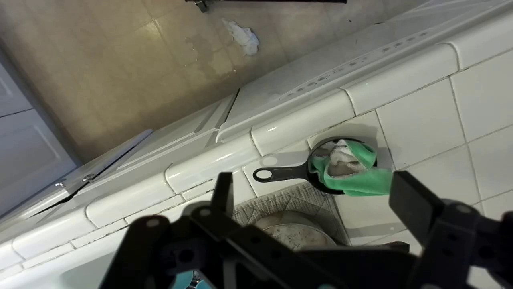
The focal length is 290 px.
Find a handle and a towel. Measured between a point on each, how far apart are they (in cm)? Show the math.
Handle: pixel (282, 173), depth ≈ 46.8 cm
Towel: pixel (342, 159), depth ≈ 45.6 cm
Offset in the image plane ≈ 9.5 cm
Depth offset = 46.8 - 45.6 = 1.2 cm
Distance = √(offset in the image plane² + depth offset²) = √(9.5² + 1.2²) = 9.6 cm
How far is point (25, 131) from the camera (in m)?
1.214
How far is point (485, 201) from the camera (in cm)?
48.9
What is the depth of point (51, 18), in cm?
129.5
